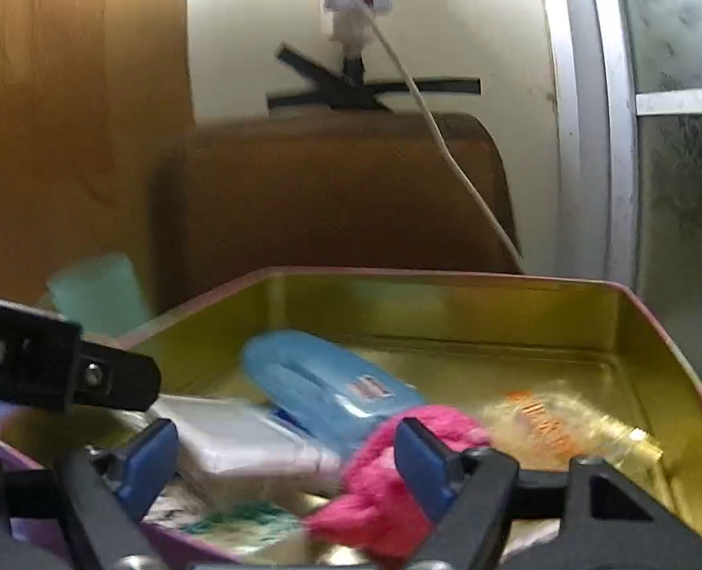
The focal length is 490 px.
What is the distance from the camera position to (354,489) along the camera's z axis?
184mm

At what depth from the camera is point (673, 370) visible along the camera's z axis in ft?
0.711

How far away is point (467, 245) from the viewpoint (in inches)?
19.22

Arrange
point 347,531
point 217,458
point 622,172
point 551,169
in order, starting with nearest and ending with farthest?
point 347,531 → point 217,458 → point 622,172 → point 551,169

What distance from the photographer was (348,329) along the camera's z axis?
428mm

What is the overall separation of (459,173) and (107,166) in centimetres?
34.7

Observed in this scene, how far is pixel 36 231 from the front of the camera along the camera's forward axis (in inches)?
18.14

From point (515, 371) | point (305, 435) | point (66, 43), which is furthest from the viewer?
point (66, 43)

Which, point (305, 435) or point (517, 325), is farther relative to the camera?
point (517, 325)

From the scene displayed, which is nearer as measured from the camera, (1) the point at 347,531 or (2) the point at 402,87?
(1) the point at 347,531

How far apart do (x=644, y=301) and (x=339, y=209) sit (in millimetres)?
347

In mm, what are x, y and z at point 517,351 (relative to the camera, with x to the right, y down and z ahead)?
(133, 50, 379)

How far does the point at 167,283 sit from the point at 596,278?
47.7cm

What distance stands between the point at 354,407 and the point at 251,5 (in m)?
0.422

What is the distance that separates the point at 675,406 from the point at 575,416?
55 millimetres

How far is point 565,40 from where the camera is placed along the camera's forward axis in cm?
48.4

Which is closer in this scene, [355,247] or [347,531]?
[347,531]

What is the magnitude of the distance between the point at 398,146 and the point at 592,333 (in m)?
0.247

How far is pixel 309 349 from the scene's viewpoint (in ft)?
0.962

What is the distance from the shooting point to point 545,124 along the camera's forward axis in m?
0.531

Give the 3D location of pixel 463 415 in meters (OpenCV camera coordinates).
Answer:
(0.045, 0.051, 0.191)

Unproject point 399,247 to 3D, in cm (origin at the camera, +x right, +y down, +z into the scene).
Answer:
(4.7, -3.6, 48.2)

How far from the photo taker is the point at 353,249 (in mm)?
478
